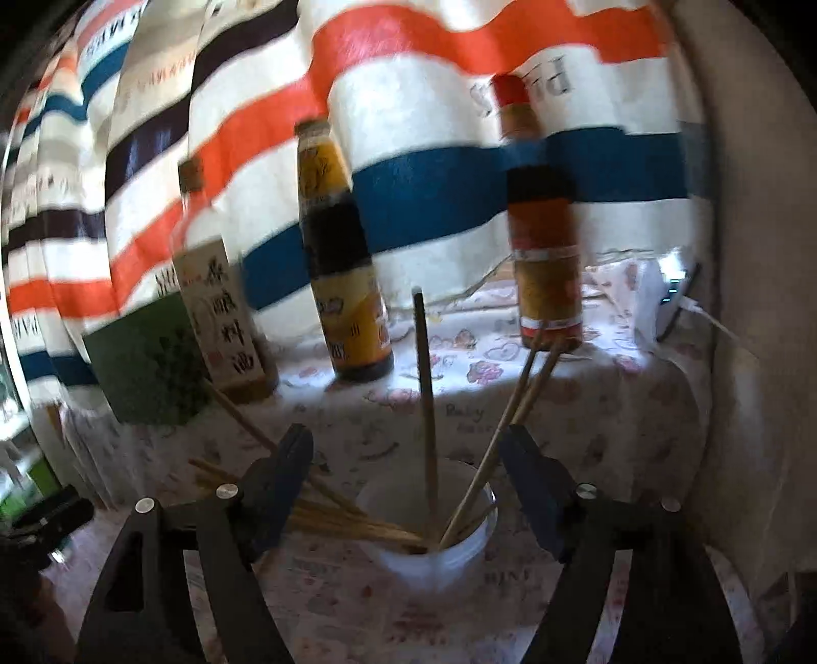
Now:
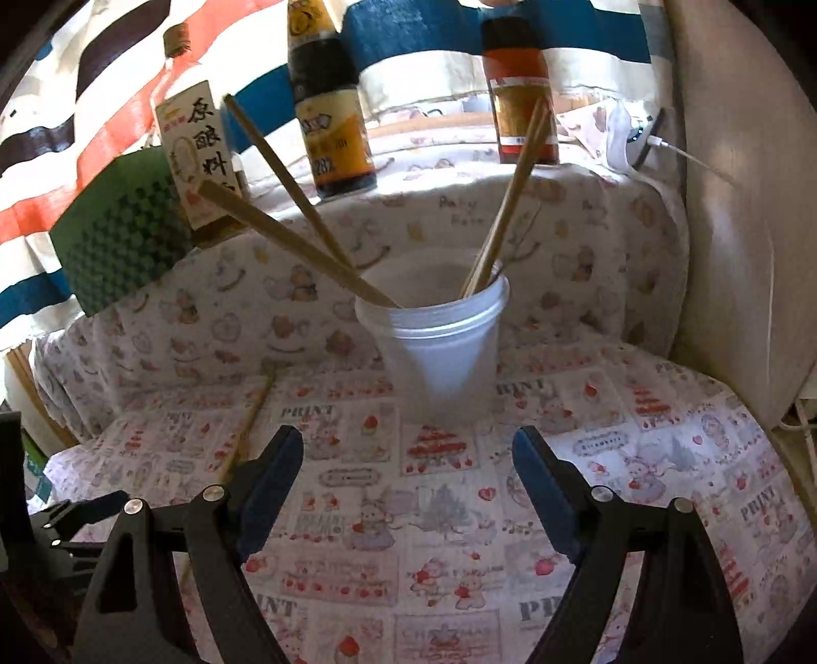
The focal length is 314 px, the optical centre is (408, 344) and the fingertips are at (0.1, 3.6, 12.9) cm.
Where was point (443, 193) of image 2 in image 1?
[451, 400]
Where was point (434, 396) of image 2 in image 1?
[418, 592]
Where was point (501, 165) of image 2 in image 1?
[521, 350]
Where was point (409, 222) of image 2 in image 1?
[416, 427]
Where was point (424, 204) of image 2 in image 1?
[431, 410]
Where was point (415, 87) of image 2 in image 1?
[429, 278]
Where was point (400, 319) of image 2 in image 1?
[386, 555]
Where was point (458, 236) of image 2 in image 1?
[464, 443]
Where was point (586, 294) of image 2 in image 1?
[594, 477]
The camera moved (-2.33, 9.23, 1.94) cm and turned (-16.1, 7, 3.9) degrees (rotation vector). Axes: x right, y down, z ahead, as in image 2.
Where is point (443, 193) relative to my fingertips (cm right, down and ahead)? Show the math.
Same point in image 1: (451, 400)
Lens distortion: too large to triangulate
Depth by eye ≈ 22.3 cm
Right of the camera ≈ 2.8 cm
Down from the camera ≈ -11.8 cm
From the fingertips = (right, down, depth) - fingertips = (2.8, -11.8, 22.3) - (0.1, 3.6, 12.9) = (2.7, -15.4, 9.4) cm
Would closing now pinch that exact spot? no
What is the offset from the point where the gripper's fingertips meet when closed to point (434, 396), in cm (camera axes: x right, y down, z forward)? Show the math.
Same point in image 1: (418, 592)
Lens distortion: too large to triangulate
Depth by eye ≈ 20.1 cm
Right of the camera = (x - centre x) * depth / focal length = (434 - 408) * 20.1 / 314 = 1.7 cm
Down from the camera = (y - centre y) * depth / focal length = (396 - 344) * 20.1 / 314 = 3.3 cm
From the fingertips = (right, down, depth) - fingertips = (1.7, 3.3, 20.1) - (0.1, 3.6, 12.9) = (1.6, -0.3, 7.2) cm
Would closing now pinch that exact spot? no
